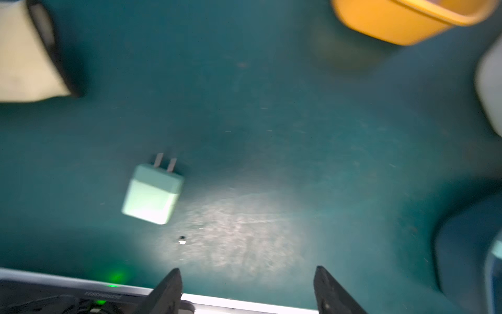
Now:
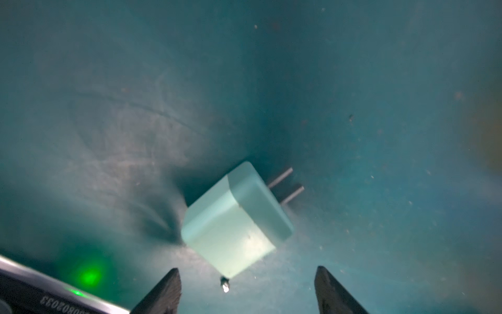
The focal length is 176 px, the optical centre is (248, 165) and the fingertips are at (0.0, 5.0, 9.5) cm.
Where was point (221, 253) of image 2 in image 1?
[147, 209]
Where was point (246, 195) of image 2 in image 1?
[140, 176]
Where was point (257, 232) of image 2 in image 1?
[158, 190]
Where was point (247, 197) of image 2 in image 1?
[141, 176]
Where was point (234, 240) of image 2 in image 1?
[149, 199]
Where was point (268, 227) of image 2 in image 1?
[163, 185]
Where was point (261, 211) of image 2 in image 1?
[151, 178]
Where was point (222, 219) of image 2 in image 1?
[135, 192]
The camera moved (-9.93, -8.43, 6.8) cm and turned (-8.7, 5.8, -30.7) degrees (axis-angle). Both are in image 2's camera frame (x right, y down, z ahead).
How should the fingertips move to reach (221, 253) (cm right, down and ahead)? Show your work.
Match in image 1: (147, 209)
Lens distortion: small
Corrected for the turn = (147, 209) rotated by (8.7, -5.8, 30.7) degrees = (121, 119)
Shift in y = 119 - 253 = -134 px
Pixels from centre = 119 - 165 = -46 px
Depth = (focal length × move down - pixels from centre × move ahead) / shift = (176 × (-8.43) - (-46) × 6.8) / (-134) = (-1483.68 - (-312.8)) / (-134) = -1170.88 / (-134) = 8.7 cm
Right of the camera ≈ -1.3 cm
Down from the camera ≈ 4.1 cm
Offset = (right, down, depth) - fingertips = (-1.3, 4.1, 8.7) - (0.0, 5.0, 9.5) = (-1.3, -0.9, -0.8) cm
Is that point where the fingertips would close? maybe
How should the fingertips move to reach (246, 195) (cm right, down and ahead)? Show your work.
Match in image 1: (140, 176)
Lens distortion: small
Corrected for the turn = (140, 176) rotated by (8.7, -5.8, 30.7) degrees = (129, 83)
Shift in x = 129 - 246 = -117 px
Pixels from centre = 129 - 248 = -119 px
Depth = (focal length × move right - pixels from centre × move ahead) / shift = (176 × (-9.93) - (-119) × 6.8) / (-117) = (-1747.68 - (-809.2)) / (-117) = -938.48 / (-117) = 8.0 cm
Right of the camera = (x - centre x) × depth / focal length = (246 - 248) × 8.0 / 176 = -0.1 cm
Down from the camera = (y - centre y) × depth / focal length = (195 - 165) × 8.0 / 176 = 1.4 cm
Offset = (right, down, depth) - fingertips = (-0.1, 1.4, 8.0) - (0.0, 5.0, 9.5) = (-0.1, -3.6, -1.5) cm
Is that point where the fingertips would close? no
